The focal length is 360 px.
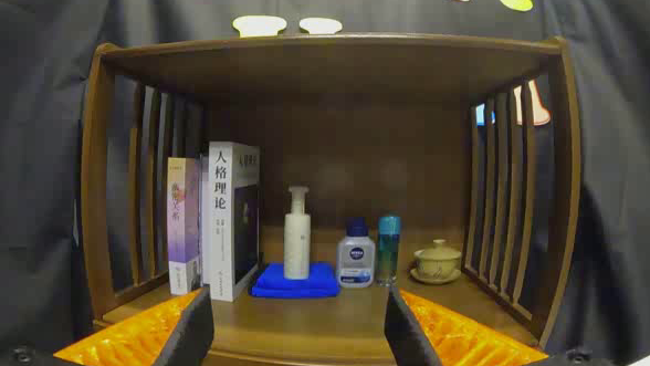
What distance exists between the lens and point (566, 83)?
1.040 feet

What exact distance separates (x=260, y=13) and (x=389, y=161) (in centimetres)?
75.2

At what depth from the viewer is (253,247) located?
615 mm

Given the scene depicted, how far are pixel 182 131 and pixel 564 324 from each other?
126.8 centimetres

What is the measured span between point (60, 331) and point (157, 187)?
26.79 inches

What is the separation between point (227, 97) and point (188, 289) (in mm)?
384

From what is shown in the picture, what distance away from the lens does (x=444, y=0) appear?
106.9 centimetres

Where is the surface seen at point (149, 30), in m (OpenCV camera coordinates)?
(-0.564, -0.554, 0.969)

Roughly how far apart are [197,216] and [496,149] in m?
0.476

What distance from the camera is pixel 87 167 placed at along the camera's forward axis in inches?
14.17

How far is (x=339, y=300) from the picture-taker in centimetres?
53.7

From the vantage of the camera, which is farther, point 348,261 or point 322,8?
point 322,8

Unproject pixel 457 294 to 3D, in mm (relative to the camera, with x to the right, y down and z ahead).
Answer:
(215, 211, 538)

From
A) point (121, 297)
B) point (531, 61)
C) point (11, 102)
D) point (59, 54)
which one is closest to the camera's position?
point (531, 61)

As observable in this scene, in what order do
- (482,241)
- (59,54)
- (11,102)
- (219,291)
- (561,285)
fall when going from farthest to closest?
1. (59,54)
2. (11,102)
3. (482,241)
4. (219,291)
5. (561,285)

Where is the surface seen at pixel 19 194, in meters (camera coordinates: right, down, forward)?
(-0.783, 0.057, 0.688)

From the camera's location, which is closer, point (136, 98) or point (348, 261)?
point (136, 98)

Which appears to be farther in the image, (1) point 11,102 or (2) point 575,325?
(2) point 575,325

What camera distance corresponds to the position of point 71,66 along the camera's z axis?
82.4 centimetres

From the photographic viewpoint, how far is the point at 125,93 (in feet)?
2.781

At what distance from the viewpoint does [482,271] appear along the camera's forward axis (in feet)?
1.860

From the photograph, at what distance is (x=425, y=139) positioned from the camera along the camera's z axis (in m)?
0.673

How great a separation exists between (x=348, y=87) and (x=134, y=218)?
39.4 cm
